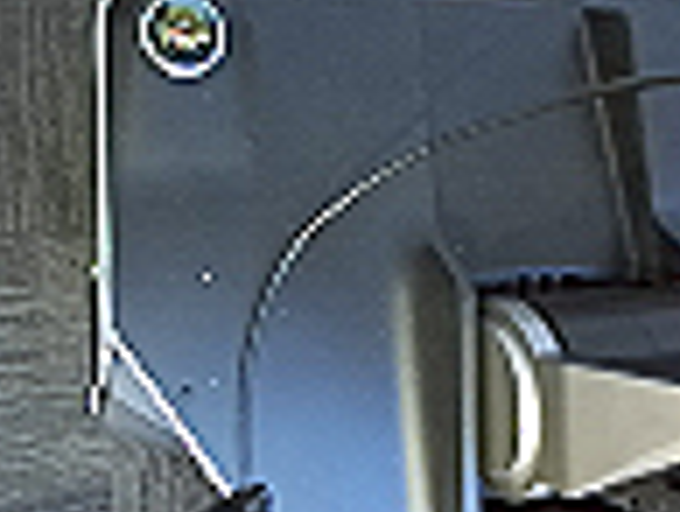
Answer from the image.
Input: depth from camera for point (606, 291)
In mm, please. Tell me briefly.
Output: 451 millimeters from the camera.
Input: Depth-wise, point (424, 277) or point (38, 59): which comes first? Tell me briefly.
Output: Point (424, 277) sits closer.
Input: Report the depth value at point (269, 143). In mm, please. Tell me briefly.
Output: Its depth is about 423 millimeters.
